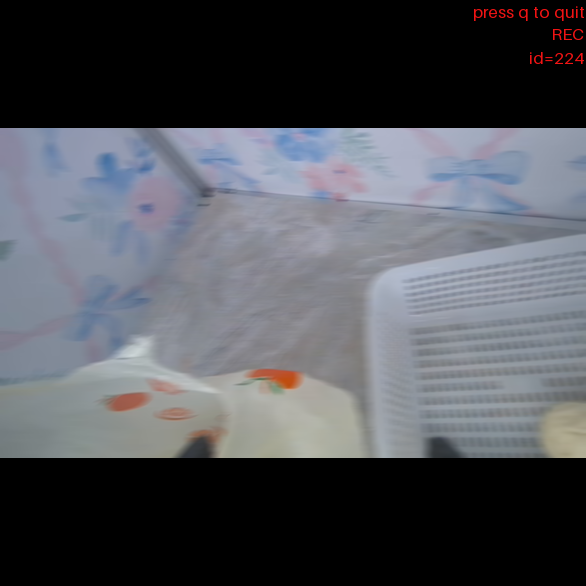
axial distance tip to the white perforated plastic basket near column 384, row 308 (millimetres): 302
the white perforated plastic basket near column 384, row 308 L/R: right
